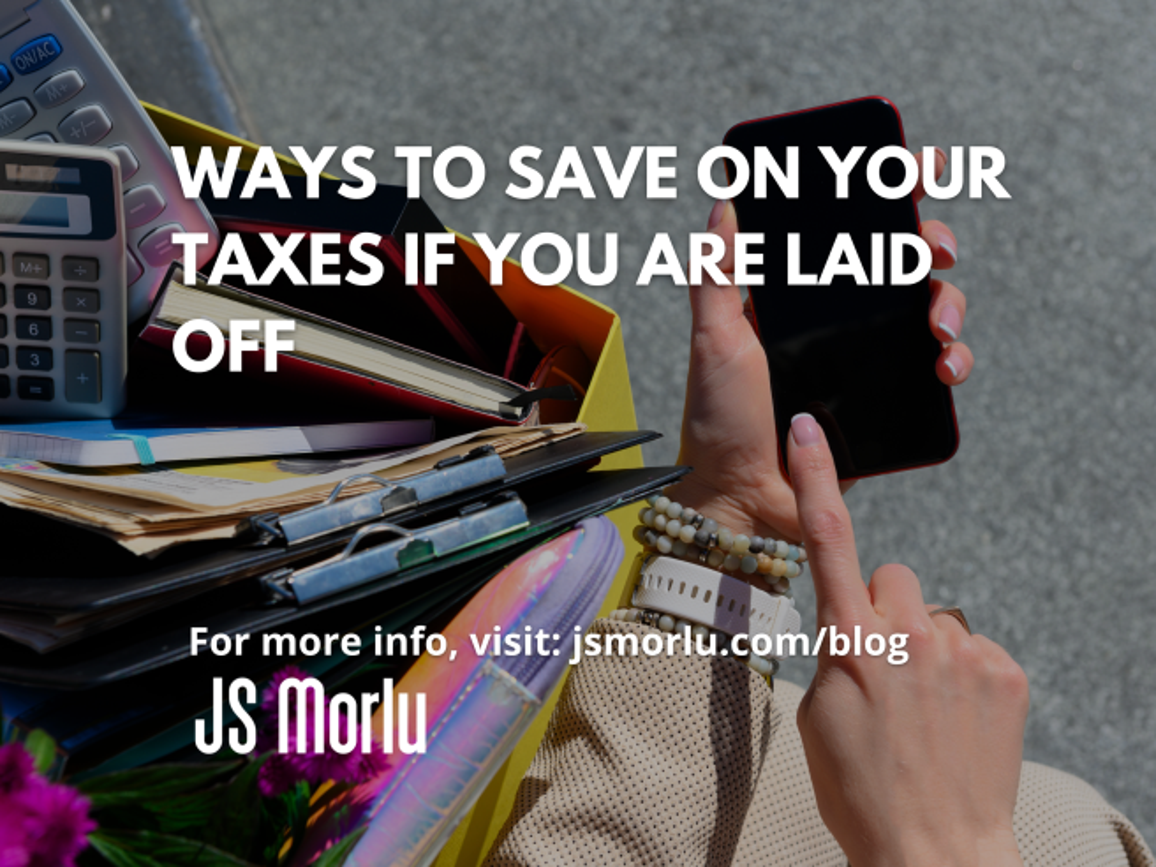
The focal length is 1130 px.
gripper opening for the smartphone at column 844, row 316: 0.07 m.
the beaded bracelet at column 716, row 543 maximum length: 0.06 m.
the smartphone at column 844, row 316 max extent: 0.14 m.
